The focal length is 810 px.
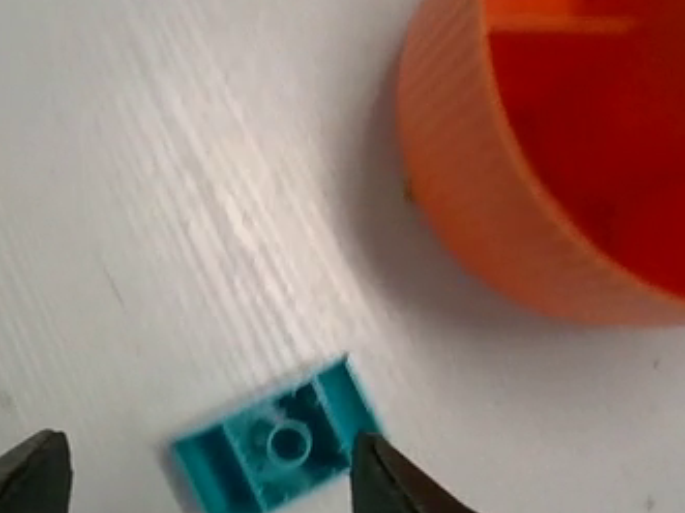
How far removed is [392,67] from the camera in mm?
305

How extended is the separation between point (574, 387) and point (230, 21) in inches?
7.08

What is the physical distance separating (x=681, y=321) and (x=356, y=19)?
15.3 cm

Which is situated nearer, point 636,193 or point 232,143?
point 636,193

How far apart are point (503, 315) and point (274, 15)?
0.441ft

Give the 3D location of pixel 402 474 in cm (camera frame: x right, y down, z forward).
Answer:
(0.9, 3.2, 12.0)

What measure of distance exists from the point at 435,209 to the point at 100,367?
0.121m

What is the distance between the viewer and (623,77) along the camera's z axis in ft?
0.743

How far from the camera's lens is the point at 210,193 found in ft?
0.925

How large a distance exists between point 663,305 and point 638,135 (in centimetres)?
4.9

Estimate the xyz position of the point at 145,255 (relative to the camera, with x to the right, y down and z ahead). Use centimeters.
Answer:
(-6.7, 0.0, 27.3)

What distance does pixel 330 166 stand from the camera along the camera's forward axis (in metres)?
0.294

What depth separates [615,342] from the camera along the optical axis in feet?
1.020

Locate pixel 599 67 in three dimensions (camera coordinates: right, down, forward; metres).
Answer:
(0.067, -0.049, 0.233)

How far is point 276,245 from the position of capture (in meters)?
0.285

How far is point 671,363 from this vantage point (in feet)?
1.035

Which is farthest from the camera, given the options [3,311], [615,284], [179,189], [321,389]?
[179,189]

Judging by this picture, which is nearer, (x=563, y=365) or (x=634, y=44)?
(x=634, y=44)

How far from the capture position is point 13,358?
257 millimetres

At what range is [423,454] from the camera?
0.287 metres

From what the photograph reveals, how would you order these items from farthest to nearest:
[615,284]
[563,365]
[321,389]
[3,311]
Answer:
[563,365] → [3,311] → [321,389] → [615,284]

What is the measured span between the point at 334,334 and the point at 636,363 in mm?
115

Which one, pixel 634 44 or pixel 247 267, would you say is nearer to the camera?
pixel 634 44
